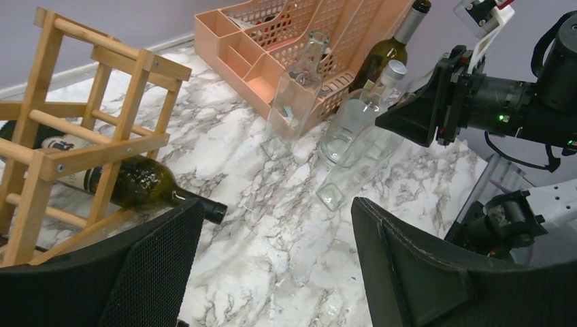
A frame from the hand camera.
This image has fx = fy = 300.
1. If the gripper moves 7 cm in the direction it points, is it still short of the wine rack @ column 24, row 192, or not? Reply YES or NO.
NO
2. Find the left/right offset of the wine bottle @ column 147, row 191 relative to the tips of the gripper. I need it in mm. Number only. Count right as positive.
-176
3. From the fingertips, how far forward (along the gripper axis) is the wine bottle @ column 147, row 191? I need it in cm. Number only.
13.8
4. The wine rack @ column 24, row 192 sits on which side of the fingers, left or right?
left
